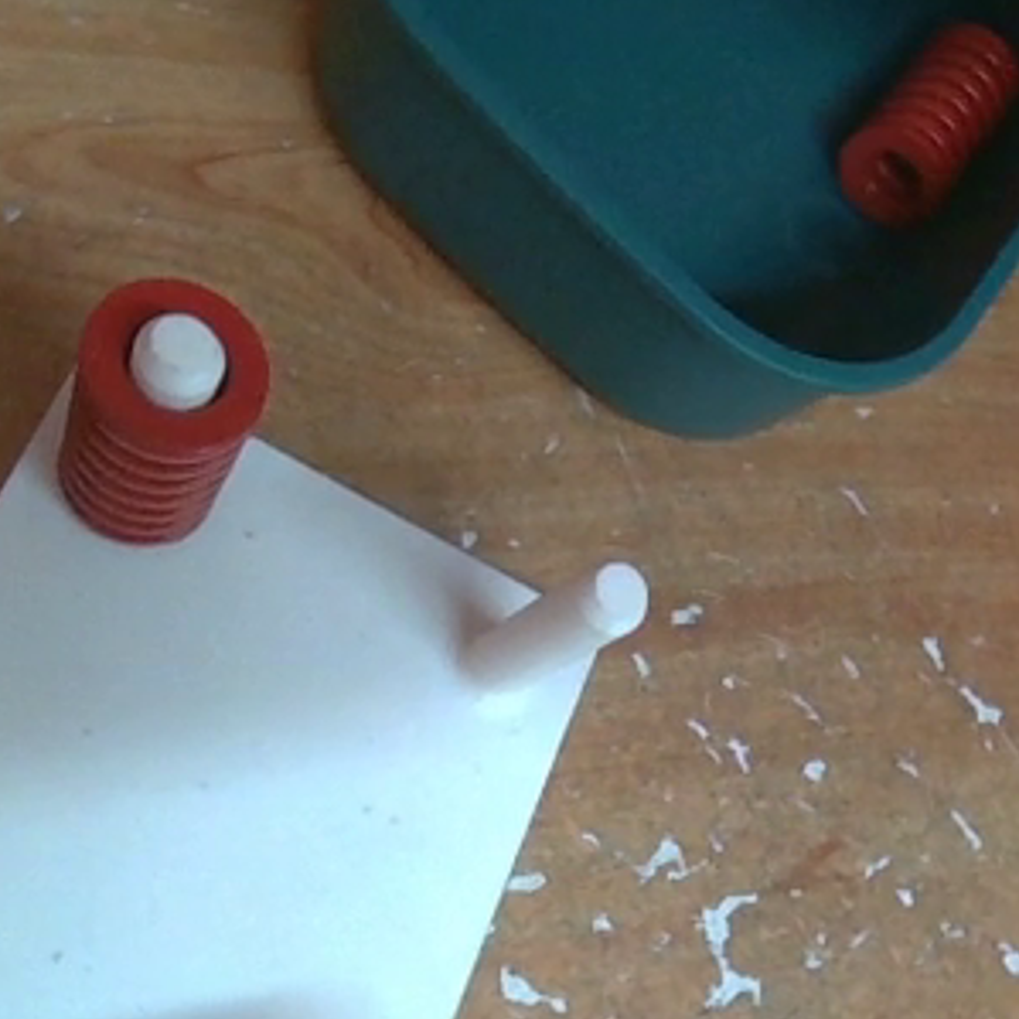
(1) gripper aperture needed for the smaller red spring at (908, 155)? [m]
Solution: 0.03 meters
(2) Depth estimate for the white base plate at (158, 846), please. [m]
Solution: 0.24 meters
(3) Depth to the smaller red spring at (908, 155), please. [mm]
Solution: 346 millimeters
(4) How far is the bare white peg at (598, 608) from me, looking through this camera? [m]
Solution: 0.23 meters
